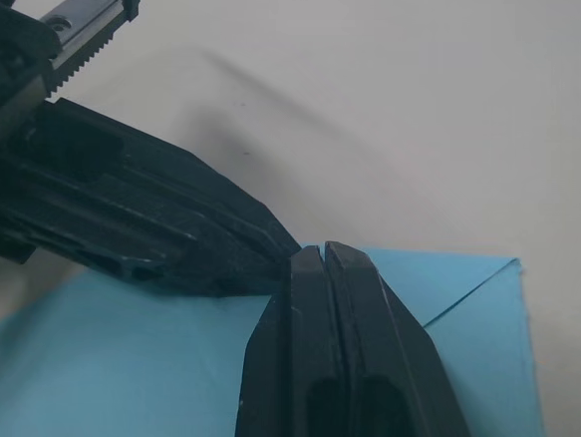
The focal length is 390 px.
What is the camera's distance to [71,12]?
106 millimetres

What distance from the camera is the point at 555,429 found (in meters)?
0.079

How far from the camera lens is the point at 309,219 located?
0.116 meters

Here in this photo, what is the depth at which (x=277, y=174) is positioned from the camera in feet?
0.431

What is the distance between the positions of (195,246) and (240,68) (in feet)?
0.373

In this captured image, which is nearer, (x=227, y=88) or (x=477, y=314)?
(x=477, y=314)

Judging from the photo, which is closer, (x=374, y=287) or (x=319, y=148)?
(x=374, y=287)

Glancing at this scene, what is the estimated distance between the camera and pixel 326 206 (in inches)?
4.69

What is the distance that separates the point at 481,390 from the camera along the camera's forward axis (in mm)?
84

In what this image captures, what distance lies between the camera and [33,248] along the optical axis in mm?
111

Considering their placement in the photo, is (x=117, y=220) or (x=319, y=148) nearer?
(x=117, y=220)

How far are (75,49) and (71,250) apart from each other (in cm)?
5.6

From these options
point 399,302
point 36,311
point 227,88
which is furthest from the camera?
point 227,88

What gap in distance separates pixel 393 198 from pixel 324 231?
0.024 metres

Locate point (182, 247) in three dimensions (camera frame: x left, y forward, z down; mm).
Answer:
(24, 87, 7)

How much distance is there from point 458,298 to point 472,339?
0.010 m

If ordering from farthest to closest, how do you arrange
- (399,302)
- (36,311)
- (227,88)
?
(227,88)
(36,311)
(399,302)

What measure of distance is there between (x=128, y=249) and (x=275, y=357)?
0.042 meters

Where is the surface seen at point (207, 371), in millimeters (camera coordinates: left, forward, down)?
(19, 91, 36)

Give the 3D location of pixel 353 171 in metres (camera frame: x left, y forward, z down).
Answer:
(-0.020, 0.126, -0.015)

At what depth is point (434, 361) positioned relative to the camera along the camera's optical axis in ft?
0.204

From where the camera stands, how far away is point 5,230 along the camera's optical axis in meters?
0.093
